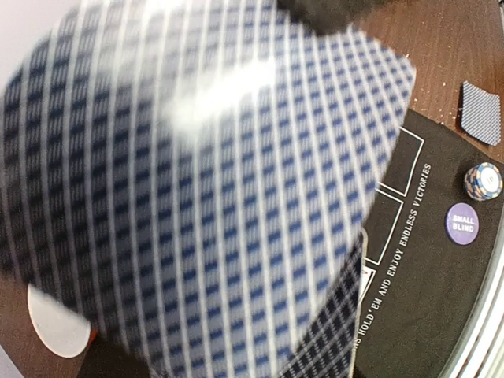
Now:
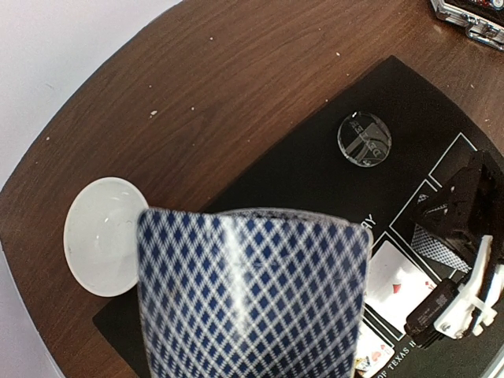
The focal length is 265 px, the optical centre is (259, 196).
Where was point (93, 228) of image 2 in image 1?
[51, 303]
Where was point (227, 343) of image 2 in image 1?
moved
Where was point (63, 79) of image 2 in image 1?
out of view
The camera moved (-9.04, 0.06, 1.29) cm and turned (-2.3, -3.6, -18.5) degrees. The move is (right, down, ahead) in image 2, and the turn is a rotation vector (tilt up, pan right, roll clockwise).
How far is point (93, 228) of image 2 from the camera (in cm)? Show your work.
Same point in image 1: (51, 303)
Lens distortion: too large to triangulate
Depth ≈ 25.2 cm
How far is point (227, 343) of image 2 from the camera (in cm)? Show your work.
Same point in image 1: it moved, so can't triangulate
Depth ≈ 5.1 cm
